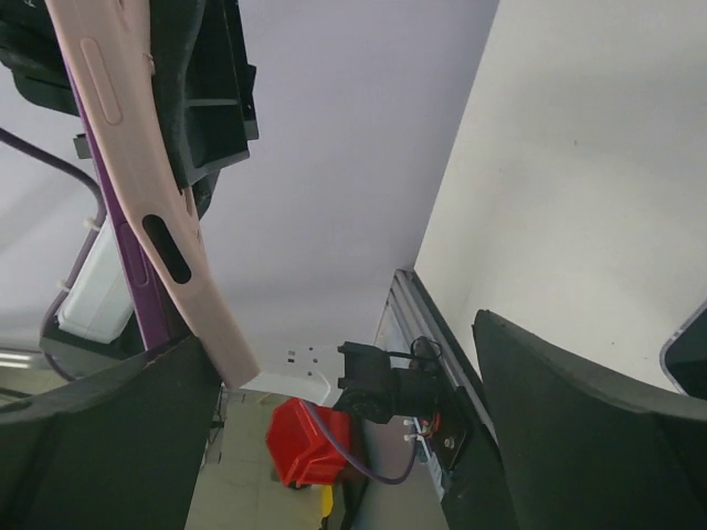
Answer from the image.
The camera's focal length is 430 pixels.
Prompt: Left or right: where is the beige case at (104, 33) relative to the jaws?
Response: left

Prompt: How much further along its pointing direction must the tool tip go to reach the level of the beige case?
Response: approximately 17 millimeters

